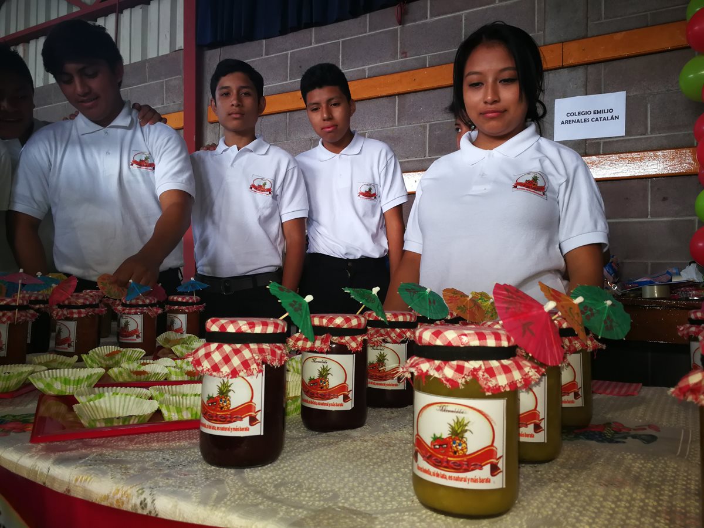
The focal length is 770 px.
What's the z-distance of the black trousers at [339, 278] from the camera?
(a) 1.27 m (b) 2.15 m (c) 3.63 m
b
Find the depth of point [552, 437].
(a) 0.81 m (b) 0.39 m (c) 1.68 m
a
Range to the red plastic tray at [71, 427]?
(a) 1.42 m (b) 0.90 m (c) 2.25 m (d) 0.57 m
b
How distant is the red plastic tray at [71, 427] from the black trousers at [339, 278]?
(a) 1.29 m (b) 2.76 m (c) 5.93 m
a
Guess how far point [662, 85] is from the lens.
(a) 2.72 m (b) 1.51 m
a
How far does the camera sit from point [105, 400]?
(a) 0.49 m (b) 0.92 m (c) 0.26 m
b
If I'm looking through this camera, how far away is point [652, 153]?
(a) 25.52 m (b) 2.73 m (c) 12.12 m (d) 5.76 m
b
